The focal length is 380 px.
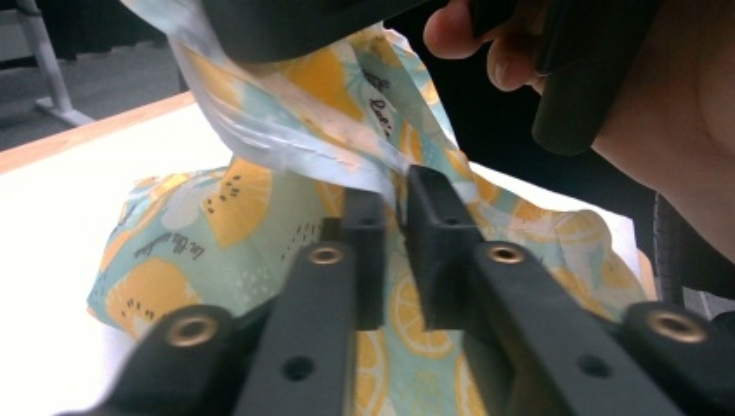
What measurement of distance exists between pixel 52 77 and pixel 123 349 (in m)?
1.60

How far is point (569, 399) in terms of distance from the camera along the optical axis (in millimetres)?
46

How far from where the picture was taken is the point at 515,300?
2.49 inches

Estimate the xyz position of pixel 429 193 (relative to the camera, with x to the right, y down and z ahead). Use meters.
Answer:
(0.016, -0.004, 0.096)

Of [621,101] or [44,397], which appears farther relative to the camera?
[44,397]

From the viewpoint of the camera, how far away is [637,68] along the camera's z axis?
12.9cm

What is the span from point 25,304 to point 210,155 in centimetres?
19.1

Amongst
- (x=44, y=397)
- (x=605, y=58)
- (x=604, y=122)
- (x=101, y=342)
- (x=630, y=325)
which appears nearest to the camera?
(x=630, y=325)

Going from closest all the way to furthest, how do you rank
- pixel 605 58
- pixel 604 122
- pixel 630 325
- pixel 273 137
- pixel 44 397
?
1. pixel 630 325
2. pixel 273 137
3. pixel 605 58
4. pixel 604 122
5. pixel 44 397

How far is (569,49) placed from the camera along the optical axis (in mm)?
113

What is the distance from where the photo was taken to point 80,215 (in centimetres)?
28.1

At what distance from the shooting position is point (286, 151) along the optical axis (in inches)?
3.48

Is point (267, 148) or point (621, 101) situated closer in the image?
point (267, 148)

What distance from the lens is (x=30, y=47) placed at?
1.29 meters

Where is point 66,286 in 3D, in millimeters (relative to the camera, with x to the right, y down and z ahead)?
(-189, 50, 235)

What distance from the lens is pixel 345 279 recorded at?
7.0 cm

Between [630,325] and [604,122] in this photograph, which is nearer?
[630,325]

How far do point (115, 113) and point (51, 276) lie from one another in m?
1.59

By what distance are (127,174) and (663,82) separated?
0.37m

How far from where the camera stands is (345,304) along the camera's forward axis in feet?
0.21

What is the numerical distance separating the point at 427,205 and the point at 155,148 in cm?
35.5

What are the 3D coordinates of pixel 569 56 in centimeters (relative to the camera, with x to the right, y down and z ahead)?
(6.3, -4.7, 11.6)
